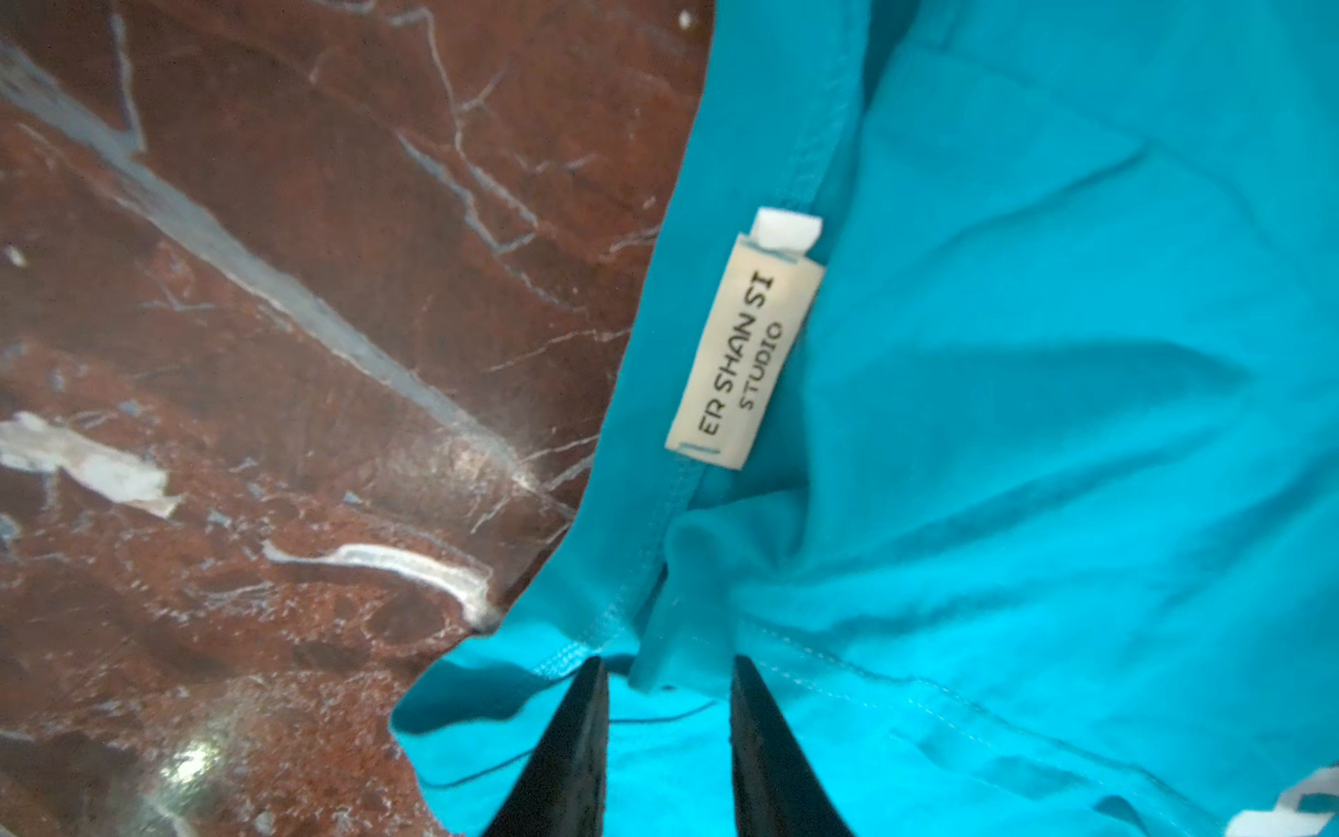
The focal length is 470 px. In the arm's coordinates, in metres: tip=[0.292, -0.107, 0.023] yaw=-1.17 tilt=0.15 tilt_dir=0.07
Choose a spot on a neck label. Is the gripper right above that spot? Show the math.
Neck label: at (747, 347)
Where the gripper would land: (661, 664)
Offset right in the image ≈ 0.016 m
Offset up in the image ≈ 0.063 m
Image right, in the arm's axes = (cos(yaw), sin(yaw)) = (cos(-1.17), sin(-1.17)) = (0.390, -0.921)
Image up, in the arm's axes = (-sin(yaw), cos(yaw)) = (0.921, 0.390)
Move = offset right × image right + offset up × image up = 0.016 × (0.390, -0.921) + 0.063 × (0.921, 0.390) = (0.064, 0.010) m
Target = tip + move = (0.292, -0.107) + (0.064, 0.010) = (0.356, -0.097) m
Length of the move = √(0.064² + 0.010²) = 0.065 m
Lined up (within 0.02 m)? 0.065 ≥ 0.02, so no
